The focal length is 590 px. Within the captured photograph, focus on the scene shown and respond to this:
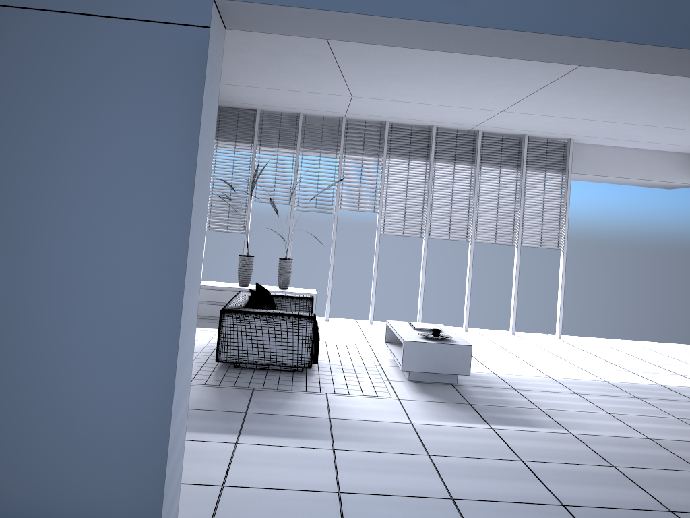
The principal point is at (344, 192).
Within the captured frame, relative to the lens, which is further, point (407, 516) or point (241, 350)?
point (241, 350)

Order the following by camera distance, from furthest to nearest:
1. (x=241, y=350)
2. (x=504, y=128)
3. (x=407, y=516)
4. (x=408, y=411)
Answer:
(x=504, y=128) > (x=241, y=350) > (x=408, y=411) > (x=407, y=516)

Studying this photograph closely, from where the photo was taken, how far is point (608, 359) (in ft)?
25.0

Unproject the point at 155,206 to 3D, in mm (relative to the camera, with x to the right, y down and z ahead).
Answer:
(-833, 61, 2608)

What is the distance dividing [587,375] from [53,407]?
5684 millimetres

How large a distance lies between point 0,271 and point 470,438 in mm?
3141

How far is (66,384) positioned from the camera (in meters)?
2.54

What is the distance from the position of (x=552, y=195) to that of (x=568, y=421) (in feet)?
16.6

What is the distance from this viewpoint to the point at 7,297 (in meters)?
2.55

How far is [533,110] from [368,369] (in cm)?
386

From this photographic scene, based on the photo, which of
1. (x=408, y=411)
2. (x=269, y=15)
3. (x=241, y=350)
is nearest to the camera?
(x=269, y=15)

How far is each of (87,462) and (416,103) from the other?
5954mm

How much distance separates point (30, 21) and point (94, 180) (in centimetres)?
76

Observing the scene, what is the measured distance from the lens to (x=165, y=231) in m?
2.61

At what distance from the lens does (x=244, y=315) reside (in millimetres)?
5438

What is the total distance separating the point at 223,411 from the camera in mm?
4251

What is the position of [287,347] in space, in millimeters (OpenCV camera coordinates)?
(-528, 1418, 5446)

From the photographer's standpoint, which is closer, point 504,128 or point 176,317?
point 176,317

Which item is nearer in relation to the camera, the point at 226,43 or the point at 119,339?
the point at 119,339

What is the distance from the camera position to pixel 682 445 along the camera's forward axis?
14.3 ft

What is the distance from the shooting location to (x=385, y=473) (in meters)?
3.41

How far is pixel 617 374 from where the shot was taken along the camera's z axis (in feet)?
22.0

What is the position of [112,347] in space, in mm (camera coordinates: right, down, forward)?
(-1002, 668, 2563)
